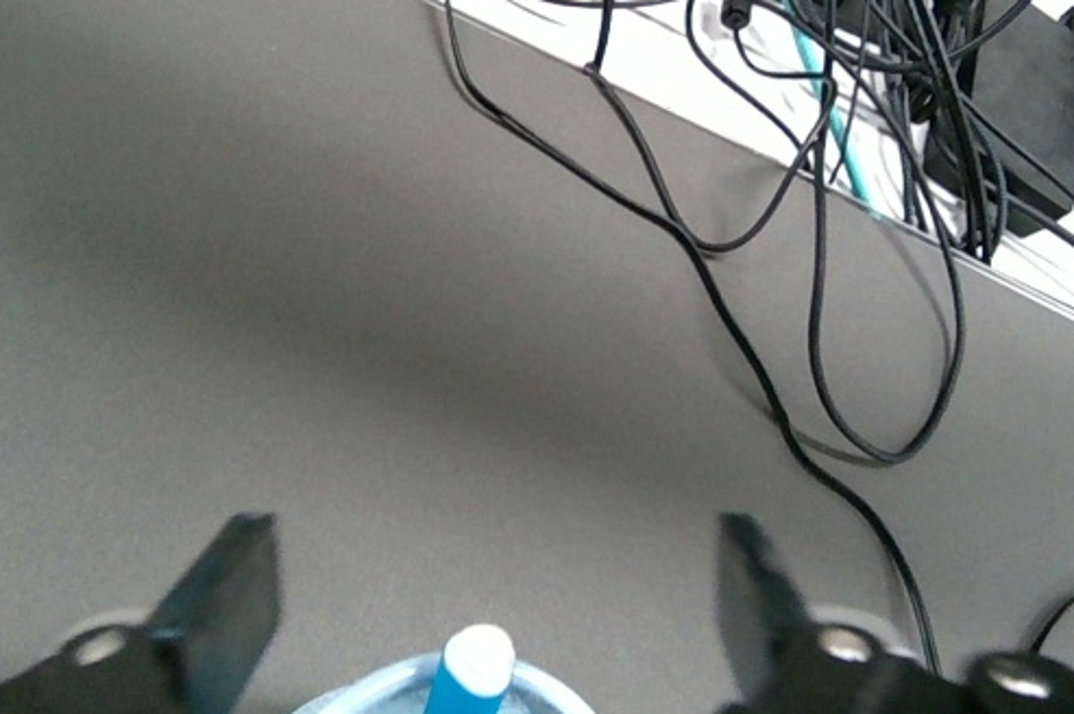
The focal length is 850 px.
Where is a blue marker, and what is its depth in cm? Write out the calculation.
Position in the image: (473, 675)
Endpoints: (432, 692), (496, 713)
Span in pixels = √((496 - 432)² + (713 - 692)²) = 67 px
Real span ≈ 1.4 cm
Distance = focal length · real span / span in pixels = 850 · 1.4 / 67 = 17.8 cm
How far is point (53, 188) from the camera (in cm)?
29.6
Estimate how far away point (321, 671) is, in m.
0.259
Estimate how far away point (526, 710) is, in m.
0.201
